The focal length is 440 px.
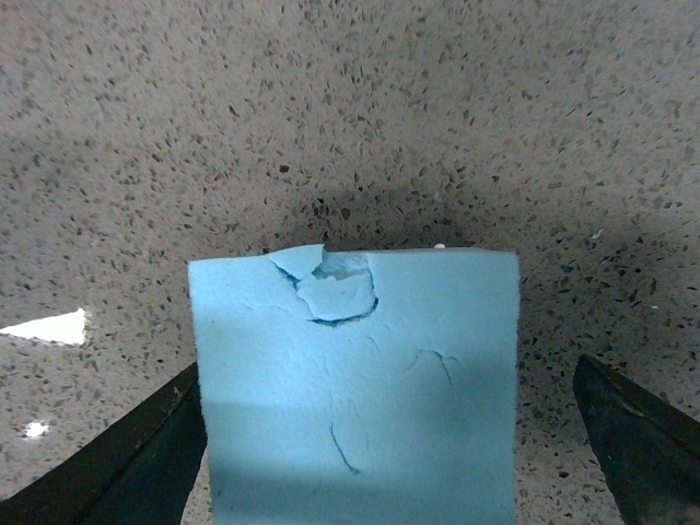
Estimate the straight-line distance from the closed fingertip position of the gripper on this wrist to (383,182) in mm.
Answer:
59

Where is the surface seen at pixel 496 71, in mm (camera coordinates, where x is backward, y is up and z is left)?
(-128, 58, -43)

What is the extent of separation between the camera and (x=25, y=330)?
153mm

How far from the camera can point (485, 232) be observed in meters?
0.130

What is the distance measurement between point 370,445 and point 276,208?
0.084 metres

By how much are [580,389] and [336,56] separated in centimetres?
11.4

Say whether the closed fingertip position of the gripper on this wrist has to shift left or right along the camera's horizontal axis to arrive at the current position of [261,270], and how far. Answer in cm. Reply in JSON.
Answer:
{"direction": "left", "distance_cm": 2.4}

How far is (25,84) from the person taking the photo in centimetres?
14.8

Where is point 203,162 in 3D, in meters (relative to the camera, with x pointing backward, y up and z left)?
(-0.141, 0.034, 0.047)

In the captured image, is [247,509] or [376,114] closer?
[247,509]

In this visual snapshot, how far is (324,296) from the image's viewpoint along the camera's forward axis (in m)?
0.078

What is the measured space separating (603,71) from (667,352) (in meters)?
0.084

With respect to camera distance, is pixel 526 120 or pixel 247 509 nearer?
pixel 247 509

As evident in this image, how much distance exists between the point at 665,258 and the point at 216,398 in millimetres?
127

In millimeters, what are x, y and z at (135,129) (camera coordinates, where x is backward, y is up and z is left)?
(-143, 46, 71)

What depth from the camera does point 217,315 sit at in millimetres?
81

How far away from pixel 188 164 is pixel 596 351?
139 millimetres

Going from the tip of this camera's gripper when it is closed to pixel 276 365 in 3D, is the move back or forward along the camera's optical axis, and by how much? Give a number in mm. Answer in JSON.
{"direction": "back", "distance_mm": 22}

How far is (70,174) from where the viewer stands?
14.7cm

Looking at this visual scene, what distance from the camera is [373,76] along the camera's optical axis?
0.132 m

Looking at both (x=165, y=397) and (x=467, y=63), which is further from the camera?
(x=467, y=63)

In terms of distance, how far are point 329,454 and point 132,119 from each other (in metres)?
0.125

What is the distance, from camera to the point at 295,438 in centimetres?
7.9

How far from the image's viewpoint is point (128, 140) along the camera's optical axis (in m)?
0.144

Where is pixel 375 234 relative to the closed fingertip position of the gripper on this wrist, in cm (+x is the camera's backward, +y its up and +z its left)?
(-3.4, 3.3, 0.0)
